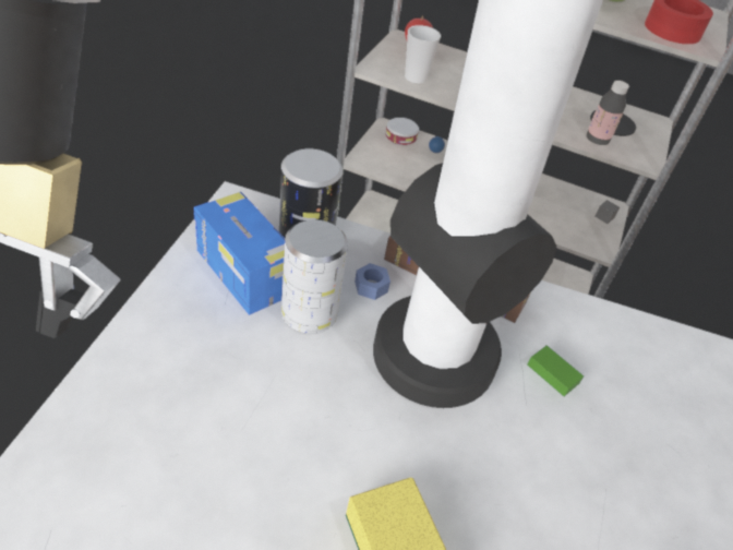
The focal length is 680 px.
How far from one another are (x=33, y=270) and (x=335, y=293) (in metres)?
1.560

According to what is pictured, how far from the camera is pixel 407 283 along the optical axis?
33.59 inches

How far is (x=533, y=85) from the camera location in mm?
478

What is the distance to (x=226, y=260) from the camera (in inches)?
30.52

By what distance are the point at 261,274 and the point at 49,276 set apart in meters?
0.397

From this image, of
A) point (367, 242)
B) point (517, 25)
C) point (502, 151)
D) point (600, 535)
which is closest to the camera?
point (517, 25)

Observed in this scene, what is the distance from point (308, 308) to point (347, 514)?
0.224 meters

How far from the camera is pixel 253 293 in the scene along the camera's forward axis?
2.498ft

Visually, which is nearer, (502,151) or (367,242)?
(502,151)

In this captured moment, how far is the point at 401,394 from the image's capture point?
726 mm

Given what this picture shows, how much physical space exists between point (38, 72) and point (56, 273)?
0.105m

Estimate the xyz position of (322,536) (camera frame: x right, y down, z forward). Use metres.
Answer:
(-0.040, 0.237, 0.614)

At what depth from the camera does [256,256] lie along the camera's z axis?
29.56 inches

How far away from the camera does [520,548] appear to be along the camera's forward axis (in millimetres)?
628

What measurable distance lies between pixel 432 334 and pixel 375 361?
9.1cm

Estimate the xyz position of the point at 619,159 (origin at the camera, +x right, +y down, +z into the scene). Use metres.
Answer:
(0.521, -0.238, 1.382)

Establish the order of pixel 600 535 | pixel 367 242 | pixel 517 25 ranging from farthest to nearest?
pixel 367 242 > pixel 600 535 > pixel 517 25

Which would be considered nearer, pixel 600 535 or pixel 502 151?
pixel 502 151

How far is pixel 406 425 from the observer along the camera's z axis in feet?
2.320

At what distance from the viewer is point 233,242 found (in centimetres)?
76.2

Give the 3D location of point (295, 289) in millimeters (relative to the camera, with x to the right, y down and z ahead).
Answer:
(-77, 16, 727)

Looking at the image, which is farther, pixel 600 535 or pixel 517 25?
pixel 600 535

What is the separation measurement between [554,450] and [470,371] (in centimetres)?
11.9
